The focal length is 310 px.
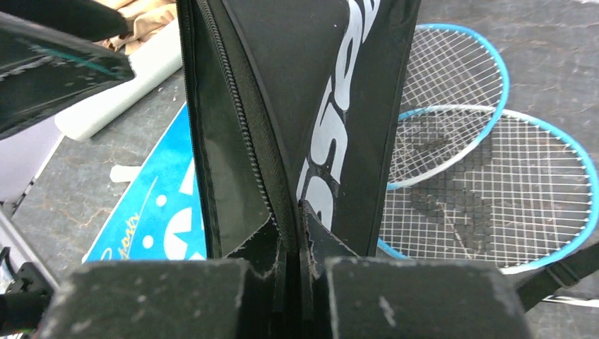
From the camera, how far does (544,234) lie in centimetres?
30.5

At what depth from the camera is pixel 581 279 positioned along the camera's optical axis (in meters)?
0.288

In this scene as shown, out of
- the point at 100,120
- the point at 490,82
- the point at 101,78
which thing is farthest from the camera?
the point at 100,120

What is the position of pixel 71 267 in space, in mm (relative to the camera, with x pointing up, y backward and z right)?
(-169, -528, -395)

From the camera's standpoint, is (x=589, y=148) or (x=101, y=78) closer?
(x=101, y=78)

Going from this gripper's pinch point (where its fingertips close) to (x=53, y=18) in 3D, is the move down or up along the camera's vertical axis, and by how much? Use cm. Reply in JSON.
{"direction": "up", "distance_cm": 12.1}

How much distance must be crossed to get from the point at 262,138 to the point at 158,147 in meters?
0.426

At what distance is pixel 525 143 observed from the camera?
0.332 m

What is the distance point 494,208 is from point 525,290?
0.083 m

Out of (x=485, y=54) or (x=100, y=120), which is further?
(x=100, y=120)

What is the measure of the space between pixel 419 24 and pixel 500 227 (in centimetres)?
28.5

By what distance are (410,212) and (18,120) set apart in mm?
346

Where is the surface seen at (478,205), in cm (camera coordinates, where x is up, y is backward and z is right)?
(-3.9, -33.2, 19.7)

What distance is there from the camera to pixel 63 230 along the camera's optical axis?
0.561 metres

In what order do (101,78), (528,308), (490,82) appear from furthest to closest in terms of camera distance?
(490,82) > (528,308) > (101,78)

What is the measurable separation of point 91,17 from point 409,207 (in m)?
0.347

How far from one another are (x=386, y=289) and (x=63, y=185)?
0.737m

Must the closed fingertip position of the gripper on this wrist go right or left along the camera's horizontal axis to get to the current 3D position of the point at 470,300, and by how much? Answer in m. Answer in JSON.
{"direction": "right", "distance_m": 0.019}

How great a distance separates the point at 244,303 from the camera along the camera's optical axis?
0.035m

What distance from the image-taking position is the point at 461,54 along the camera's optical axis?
1.258 ft

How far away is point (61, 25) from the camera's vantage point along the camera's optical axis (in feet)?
0.695

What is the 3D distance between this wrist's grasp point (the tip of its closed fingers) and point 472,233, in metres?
0.264

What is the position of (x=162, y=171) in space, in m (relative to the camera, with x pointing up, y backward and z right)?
(-0.001, -0.466, -0.208)

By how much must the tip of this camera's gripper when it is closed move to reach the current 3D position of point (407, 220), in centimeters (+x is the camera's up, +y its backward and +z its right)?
(-4.1, -20.4, 12.8)

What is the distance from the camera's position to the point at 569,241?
0.296m

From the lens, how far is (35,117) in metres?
0.155
